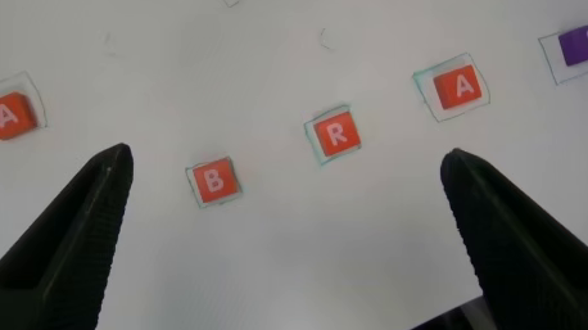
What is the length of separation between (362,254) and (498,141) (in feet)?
0.523

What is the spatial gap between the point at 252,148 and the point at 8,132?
0.652 feet

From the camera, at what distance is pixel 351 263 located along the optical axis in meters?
0.368

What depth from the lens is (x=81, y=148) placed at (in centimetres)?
33.3

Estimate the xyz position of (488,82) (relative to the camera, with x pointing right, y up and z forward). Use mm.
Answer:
(172, 73, 390)

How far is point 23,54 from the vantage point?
32.7cm

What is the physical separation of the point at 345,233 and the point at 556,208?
0.196 metres

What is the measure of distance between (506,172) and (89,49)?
382 mm

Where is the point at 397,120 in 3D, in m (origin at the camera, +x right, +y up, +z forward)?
(0.090, 0.039, 0.376)

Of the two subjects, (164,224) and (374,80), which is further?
(374,80)

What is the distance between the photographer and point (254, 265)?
354 mm

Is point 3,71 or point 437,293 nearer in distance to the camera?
point 3,71

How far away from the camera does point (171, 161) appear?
1.132 ft

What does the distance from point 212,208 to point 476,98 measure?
10.01 inches

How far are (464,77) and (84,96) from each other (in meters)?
0.323

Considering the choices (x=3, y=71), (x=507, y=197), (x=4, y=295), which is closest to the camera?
(x=4, y=295)

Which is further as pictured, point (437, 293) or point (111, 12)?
point (437, 293)

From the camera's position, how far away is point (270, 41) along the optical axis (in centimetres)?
36.0

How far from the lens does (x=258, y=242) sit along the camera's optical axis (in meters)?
0.355

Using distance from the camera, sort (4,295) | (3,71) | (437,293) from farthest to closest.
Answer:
(437,293) → (3,71) → (4,295)

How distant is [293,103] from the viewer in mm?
362

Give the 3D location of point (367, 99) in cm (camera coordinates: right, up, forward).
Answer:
(6.3, 5.7, 37.3)

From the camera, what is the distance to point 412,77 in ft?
1.245
